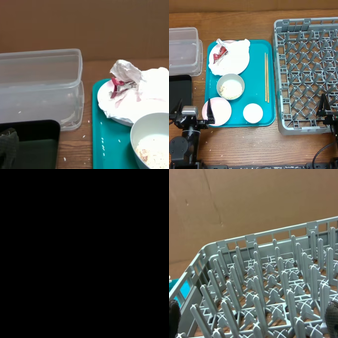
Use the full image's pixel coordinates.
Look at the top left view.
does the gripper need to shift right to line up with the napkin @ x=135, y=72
yes
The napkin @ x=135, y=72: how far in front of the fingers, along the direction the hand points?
about 252 mm
